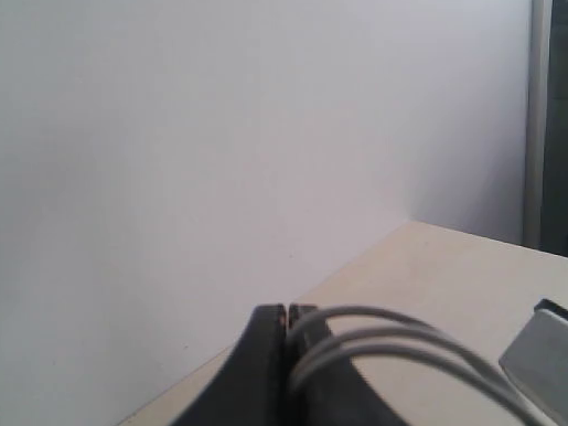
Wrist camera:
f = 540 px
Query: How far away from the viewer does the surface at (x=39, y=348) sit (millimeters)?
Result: about 569 mm
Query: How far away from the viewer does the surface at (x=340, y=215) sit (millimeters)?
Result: about 903 mm
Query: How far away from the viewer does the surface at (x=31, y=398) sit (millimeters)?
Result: about 579 mm
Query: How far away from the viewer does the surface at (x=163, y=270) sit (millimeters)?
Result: about 660 mm
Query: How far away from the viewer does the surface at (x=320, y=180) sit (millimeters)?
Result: about 841 mm
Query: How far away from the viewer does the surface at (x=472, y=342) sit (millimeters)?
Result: about 745 mm
